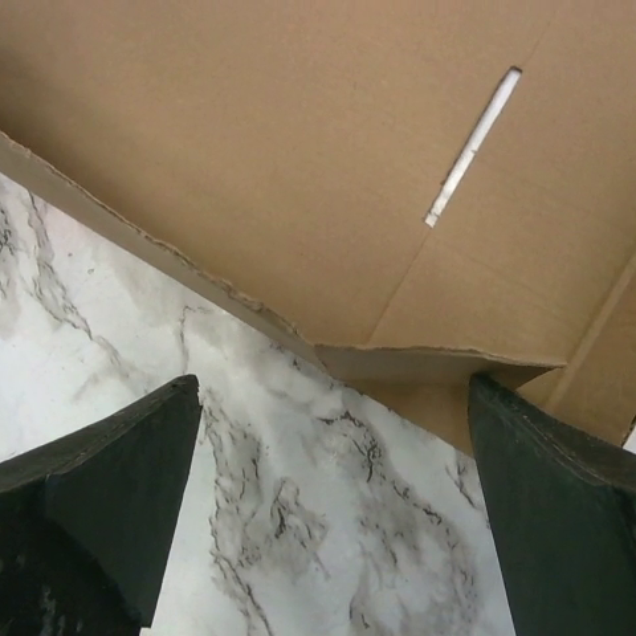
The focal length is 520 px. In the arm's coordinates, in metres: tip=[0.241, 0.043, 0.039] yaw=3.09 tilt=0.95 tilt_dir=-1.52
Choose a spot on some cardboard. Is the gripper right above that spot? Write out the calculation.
Cardboard: pixel (265, 149)
Spot straight below the gripper: (346, 385)
Offset right in the picture ≈ -0.027 m
Offset up in the picture ≈ 0.084 m
Picture right, in the arm's axes = (cos(yaw), sin(yaw)) = (cos(3.09), sin(3.09)) = (-0.999, 0.052)
Picture up, in the arm's axes = (-sin(yaw), cos(yaw)) = (-0.052, -0.999)
Move = offset right * picture right + offset up * picture up = -0.027 * (-0.999, 0.052) + 0.084 * (-0.052, -0.999) = (0.023, -0.085) m
Target = tip + move = (0.241, 0.043) + (0.023, -0.085) = (0.264, -0.042) m
Length of the move = sqrt(0.023^2 + (-0.085)^2) = 0.088 m
Lined up (within 0.02 m)? 0.088 >= 0.02, so no
